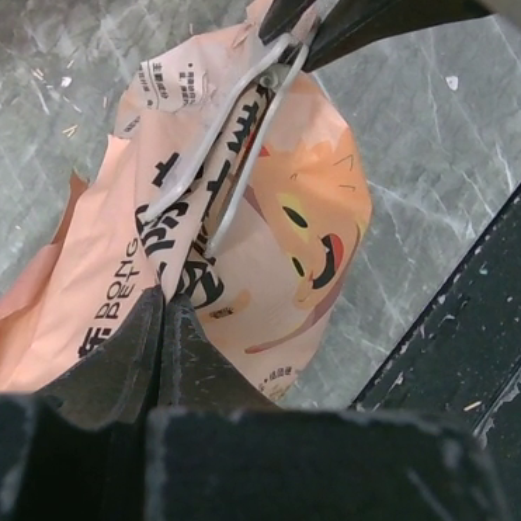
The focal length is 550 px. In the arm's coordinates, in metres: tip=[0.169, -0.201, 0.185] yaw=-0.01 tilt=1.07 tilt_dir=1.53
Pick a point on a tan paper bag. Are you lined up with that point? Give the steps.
Tan paper bag: at (264, 297)
Going straight down, the gripper lands at: (163, 323)
Error right in the image ≈ 0.035 m
Error up in the image ≈ 0.005 m
Image right, in the arm's axes = (cos(yaw), sin(yaw)) = (cos(-0.01), sin(-0.01)) = (1.000, -0.010)
Image up, in the arm's axes = (-sin(yaw), cos(yaw)) = (0.010, 1.000)
Move = error right × image right + error up × image up = 0.035 × (1.000, -0.010) + 0.005 × (0.010, 1.000) = (0.035, 0.005) m
Goal = tip + move = (0.169, -0.201) + (0.035, 0.005) = (0.204, -0.196) m
Distance to move = √(0.035² + 0.005²) = 0.035 m
Lined up (within 0.02 m)? 0.035 ≥ 0.02, so no
